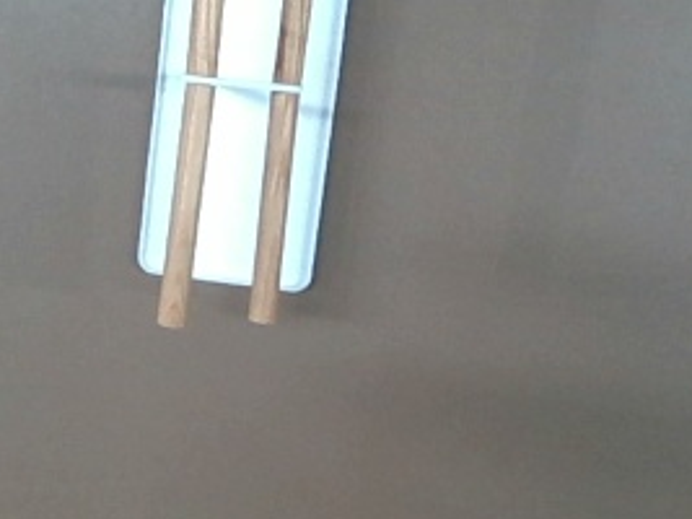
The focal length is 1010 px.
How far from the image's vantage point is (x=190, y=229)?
0.482m

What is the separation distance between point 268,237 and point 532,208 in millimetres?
185

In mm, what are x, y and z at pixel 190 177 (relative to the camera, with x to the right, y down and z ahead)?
(-74, -39, 476)

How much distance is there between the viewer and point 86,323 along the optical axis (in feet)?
2.018

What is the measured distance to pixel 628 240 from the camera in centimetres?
62.2

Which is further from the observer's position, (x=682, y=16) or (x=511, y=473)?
(x=511, y=473)

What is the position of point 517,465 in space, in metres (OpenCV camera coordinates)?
(0.107, 0.130, 0.642)

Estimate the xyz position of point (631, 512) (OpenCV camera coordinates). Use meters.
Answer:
(0.180, 0.160, 0.651)

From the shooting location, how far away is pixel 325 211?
2.005ft

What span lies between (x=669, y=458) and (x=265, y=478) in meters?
0.255

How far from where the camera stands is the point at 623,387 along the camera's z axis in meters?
0.638

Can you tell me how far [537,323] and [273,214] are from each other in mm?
204

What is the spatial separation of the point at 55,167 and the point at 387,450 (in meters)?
0.270

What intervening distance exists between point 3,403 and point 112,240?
0.127 metres

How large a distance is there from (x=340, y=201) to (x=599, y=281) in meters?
0.166

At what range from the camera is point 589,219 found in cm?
62.0

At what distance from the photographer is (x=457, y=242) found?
0.618 meters

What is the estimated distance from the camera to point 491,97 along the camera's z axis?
605mm

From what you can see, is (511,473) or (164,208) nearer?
(164,208)

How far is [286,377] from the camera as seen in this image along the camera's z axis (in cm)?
62.7
